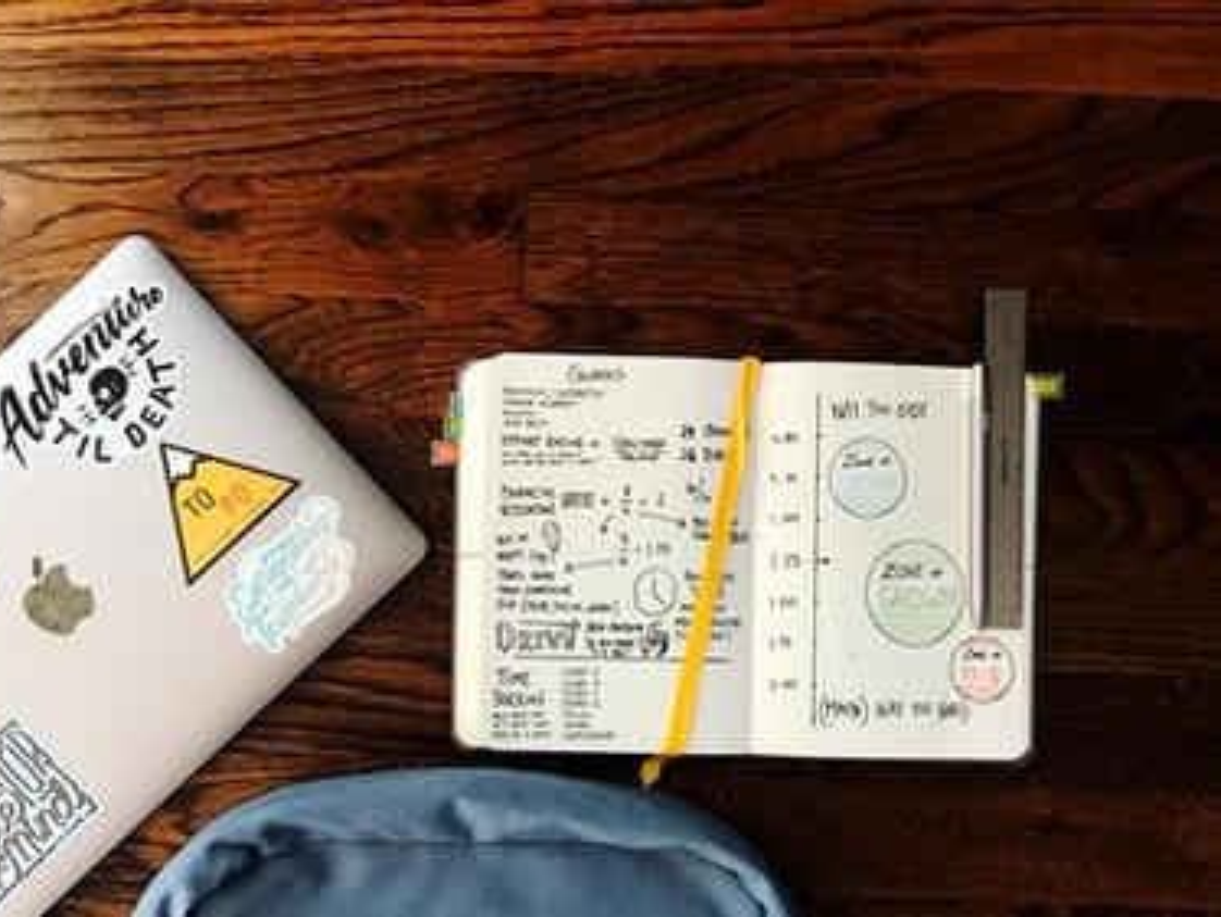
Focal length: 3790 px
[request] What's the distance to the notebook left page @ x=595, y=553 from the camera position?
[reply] Roughly 6.5 feet.
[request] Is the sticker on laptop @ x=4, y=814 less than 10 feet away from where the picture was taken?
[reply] yep
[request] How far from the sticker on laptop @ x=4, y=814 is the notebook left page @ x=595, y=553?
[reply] I'd say 1.1 feet.
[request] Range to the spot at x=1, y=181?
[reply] Close to 6.5 feet.
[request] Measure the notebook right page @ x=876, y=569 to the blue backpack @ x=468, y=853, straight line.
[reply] 0.9 feet or so.
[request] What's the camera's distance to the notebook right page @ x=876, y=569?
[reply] I'd estimate 6.5 feet.
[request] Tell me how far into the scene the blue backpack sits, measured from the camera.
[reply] 6.4 feet.
